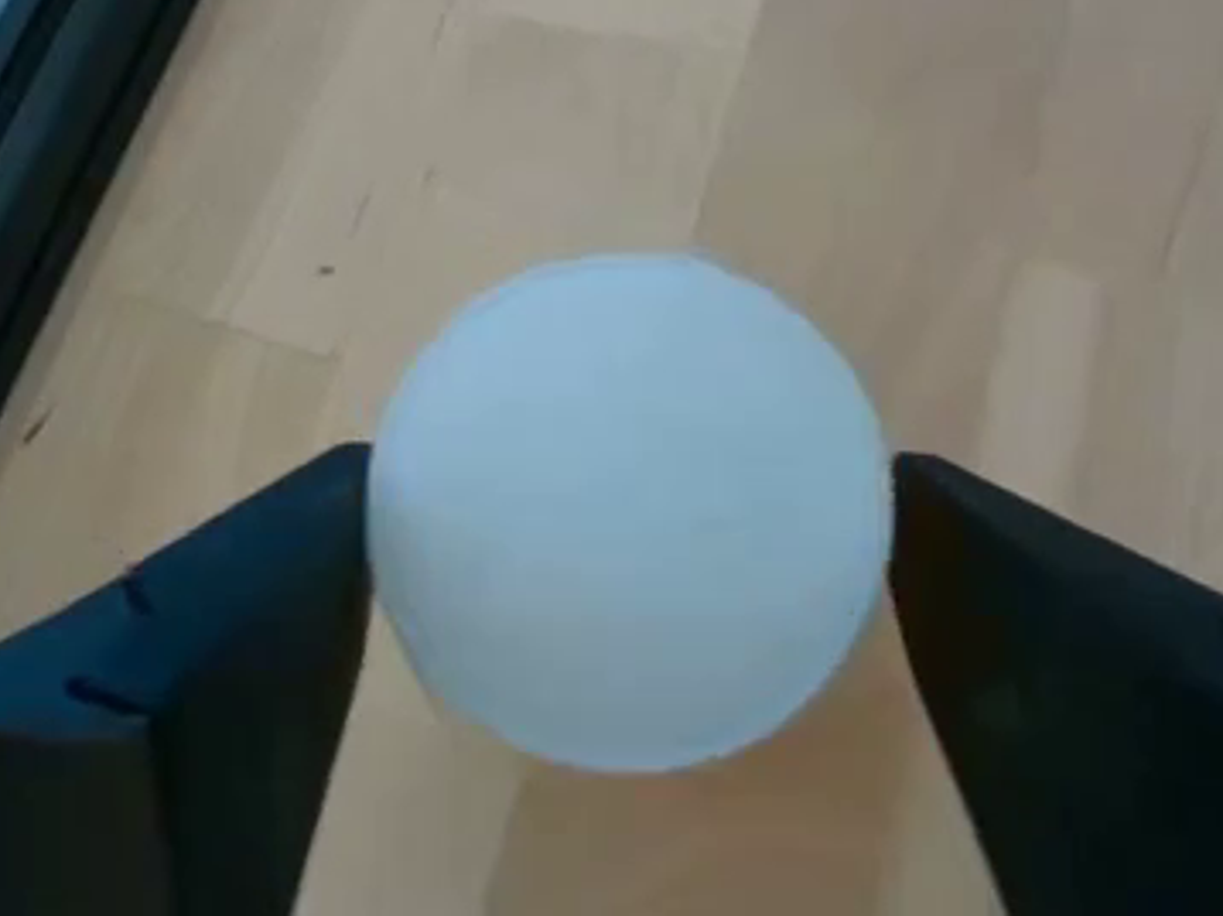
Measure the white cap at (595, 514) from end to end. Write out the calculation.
True size ≈ 4.3 cm
Edge pixels: (370, 514), (889, 514)
Size in the image = 889 - 370 = 519 px
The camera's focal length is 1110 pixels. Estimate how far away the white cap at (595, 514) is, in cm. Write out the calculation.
Distance = focal length · true size / size in the image = 1110 · 4.3 / 519 = 9.2 cm
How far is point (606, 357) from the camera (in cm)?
9.4
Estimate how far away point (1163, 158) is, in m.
0.165
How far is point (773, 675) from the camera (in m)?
0.088
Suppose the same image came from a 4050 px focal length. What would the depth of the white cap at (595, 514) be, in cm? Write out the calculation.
Distance = focal length · true size / size in the image = 4050 · 4.3 / 519 = 33.6 cm
